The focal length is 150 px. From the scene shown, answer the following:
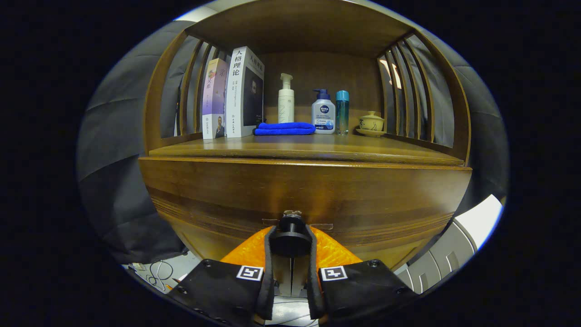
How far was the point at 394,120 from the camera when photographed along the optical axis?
34.9cm

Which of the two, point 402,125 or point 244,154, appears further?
point 402,125

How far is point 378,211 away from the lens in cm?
13.9

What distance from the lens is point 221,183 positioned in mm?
147

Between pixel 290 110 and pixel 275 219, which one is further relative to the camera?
pixel 290 110

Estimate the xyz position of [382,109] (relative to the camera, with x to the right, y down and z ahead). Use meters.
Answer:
(0.306, -0.235, 0.406)

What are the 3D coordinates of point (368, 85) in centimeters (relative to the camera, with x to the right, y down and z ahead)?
(26.3, -33.9, 39.6)

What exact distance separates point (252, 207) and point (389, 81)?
563 millimetres

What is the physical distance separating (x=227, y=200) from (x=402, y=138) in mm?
408

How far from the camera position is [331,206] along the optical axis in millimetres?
142

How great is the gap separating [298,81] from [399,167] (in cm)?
46.5

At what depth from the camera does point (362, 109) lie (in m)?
0.43

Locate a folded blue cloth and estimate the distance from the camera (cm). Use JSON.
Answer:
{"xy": [284, 129], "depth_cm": 31.4}

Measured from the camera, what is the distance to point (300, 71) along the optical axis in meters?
0.41

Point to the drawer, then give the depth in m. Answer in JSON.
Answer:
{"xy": [304, 195], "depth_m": 0.140}

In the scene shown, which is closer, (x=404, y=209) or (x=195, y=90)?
(x=404, y=209)

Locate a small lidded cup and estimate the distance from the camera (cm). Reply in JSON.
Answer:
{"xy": [371, 122], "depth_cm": 34.5}

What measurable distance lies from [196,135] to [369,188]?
37.3cm

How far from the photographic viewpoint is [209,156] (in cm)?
14.7

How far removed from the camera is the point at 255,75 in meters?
0.31
